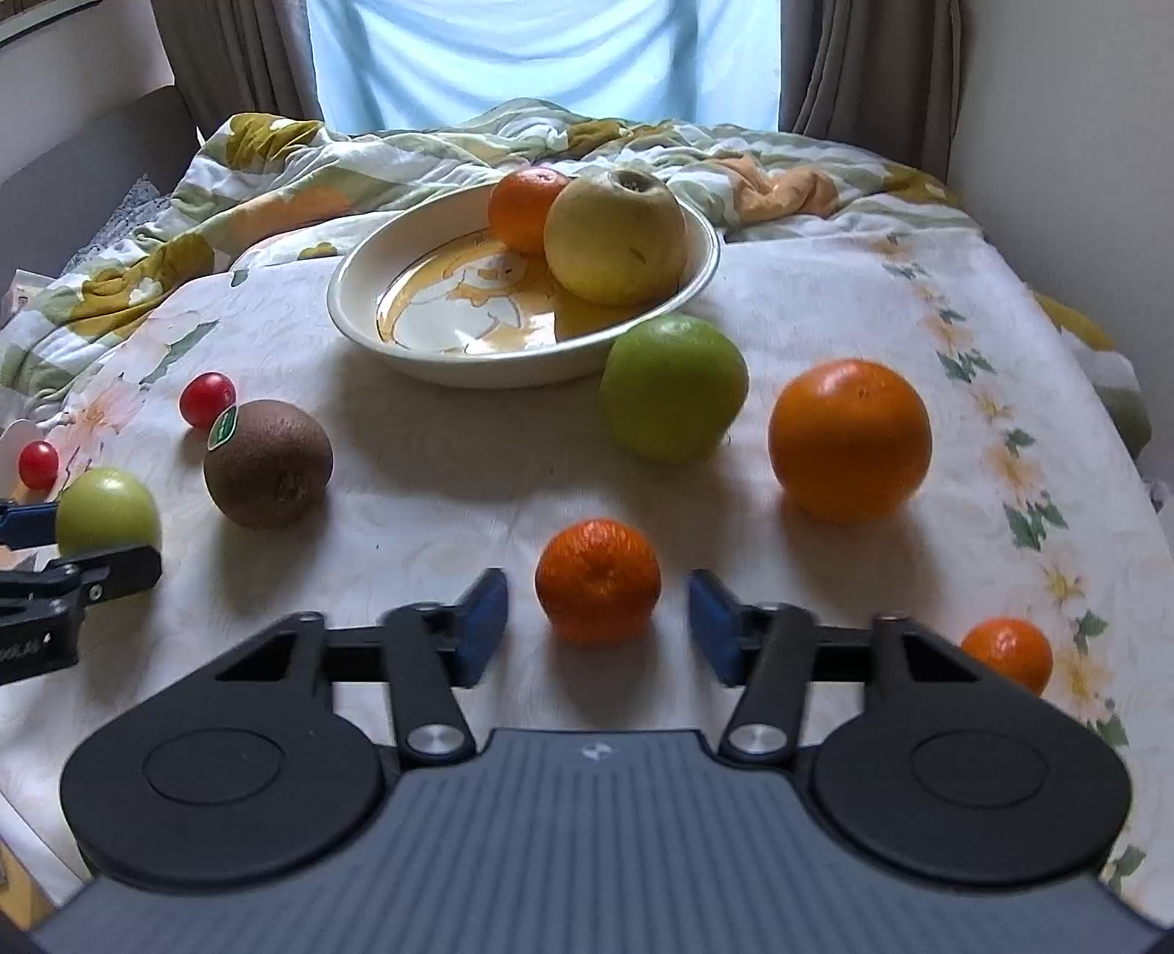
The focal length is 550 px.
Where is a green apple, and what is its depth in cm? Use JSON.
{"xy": [674, 385], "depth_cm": 17.6}
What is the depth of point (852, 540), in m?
0.17
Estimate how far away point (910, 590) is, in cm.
15.9
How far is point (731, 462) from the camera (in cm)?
20.1
